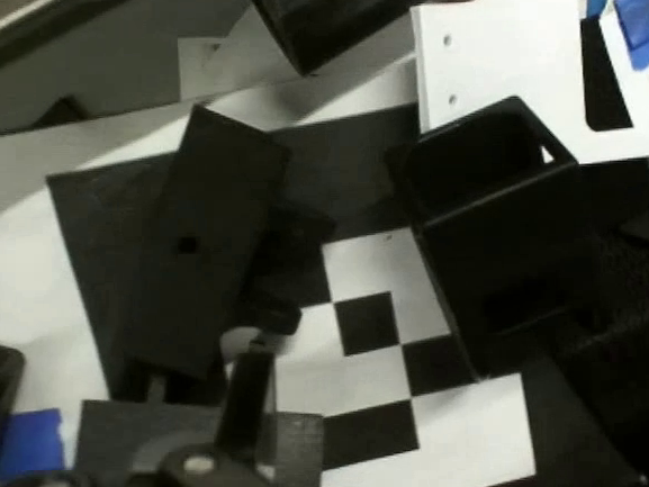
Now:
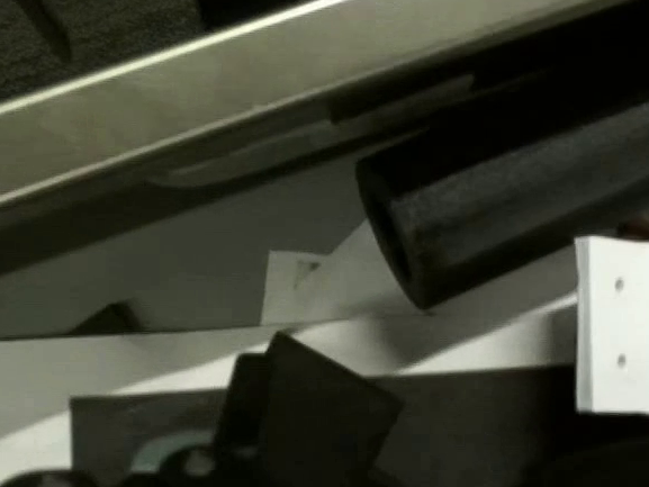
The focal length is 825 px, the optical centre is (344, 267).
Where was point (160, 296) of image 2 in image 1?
[97, 87]
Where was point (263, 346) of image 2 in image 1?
[185, 118]
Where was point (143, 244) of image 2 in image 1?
[75, 48]
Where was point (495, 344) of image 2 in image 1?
[365, 93]
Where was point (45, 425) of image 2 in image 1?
[32, 199]
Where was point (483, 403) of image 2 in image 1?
[360, 140]
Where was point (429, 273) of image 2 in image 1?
[299, 49]
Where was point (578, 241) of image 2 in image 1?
[412, 9]
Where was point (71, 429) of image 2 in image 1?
[52, 199]
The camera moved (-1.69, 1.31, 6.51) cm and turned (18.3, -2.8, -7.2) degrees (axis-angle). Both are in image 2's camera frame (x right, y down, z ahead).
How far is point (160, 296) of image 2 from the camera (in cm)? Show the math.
Same point in image 1: (97, 87)
Lens distortion: small
Corrected for the turn = (97, 87) rotated by (-18.3, 2.8, 7.2) degrees = (153, 328)
Shift in y = 328 − 296 = 32 px
Pixels from centre = 328 − 267 = 61 px
Depth = (focal length × move down − pixels from centre × move ahead) ÷ shift = (825 × 1.31 − 61 × 6.51) ÷ 32 = (1080.75 − 397.11) ÷ 32 = 683.64 ÷ 32 = 21.4 cm
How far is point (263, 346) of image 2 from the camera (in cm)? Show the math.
Same point in image 1: (185, 118)
Lens distortion: small
Corrected for the turn = (185, 118) rotated by (-18.3, 2.8, 7.2) degrees = (231, 367)
Shift in x = 231 − 263 = -32 px
Pixels from centre = 231 − 344 = -113 px
Depth = (focal length × move right − pixels from centre × move ahead) ÷ shift = (825 × (-1.69) − (-113) × 6.51) ÷ (-32) = (-1394.25 − (-735.63)) ÷ (-32) = -658.62 ÷ (-32) = 20.6 cm
